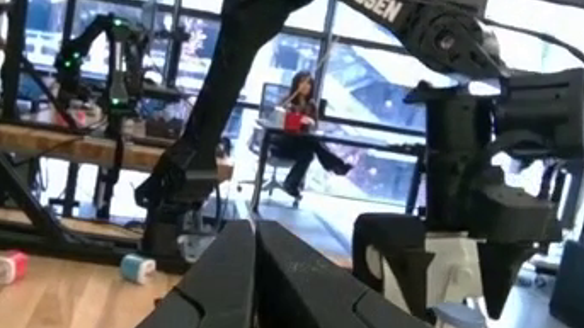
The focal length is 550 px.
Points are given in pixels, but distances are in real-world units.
<question>Now find how far point (460, 211) is from point (315, 28).</question>
<answer>4145 millimetres</answer>
<question>What's the distance from my viewpoint to point (460, 211)?</question>
<answer>516 millimetres</answer>
<question>Quick check: how far is point (528, 250) from point (22, 121)?</question>
<answer>1644 millimetres</answer>
<question>Measure how far point (274, 63) and point (169, 184) are from each other.</question>
<answer>3828 millimetres</answer>
